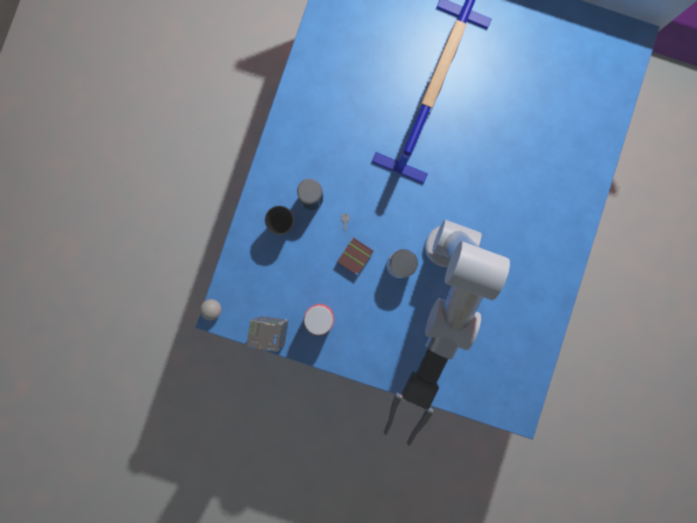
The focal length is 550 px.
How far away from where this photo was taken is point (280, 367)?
2179 mm

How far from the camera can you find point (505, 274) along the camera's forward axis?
1.033 m

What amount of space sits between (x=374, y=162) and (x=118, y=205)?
1.189 metres

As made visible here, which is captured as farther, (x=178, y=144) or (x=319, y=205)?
(x=178, y=144)

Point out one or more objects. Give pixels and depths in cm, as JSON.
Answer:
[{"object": "can", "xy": [310, 193], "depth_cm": 142.6}, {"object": "box", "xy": [267, 333], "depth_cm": 133.1}, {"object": "ball", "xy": [210, 309], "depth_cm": 147.2}, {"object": "jar", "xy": [319, 319], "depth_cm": 141.0}]

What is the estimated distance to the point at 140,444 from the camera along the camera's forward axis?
2.154 meters

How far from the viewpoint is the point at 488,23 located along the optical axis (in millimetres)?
1571

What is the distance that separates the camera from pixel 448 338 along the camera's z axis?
119.8 cm

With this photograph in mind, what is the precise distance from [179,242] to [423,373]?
133.0cm

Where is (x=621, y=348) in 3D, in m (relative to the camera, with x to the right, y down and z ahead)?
(1.097, 0.348, 2.209)

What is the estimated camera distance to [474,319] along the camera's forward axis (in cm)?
119.4

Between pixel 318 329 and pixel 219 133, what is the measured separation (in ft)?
3.794

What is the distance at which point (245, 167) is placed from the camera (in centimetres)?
221.7

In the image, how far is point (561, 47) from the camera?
158.4cm

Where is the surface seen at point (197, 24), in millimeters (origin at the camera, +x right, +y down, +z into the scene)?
(-616, -964, 2243)

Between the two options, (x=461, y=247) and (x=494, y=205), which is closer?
(x=461, y=247)

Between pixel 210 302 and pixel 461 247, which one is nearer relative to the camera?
pixel 461 247

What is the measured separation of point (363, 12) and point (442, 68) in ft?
1.177
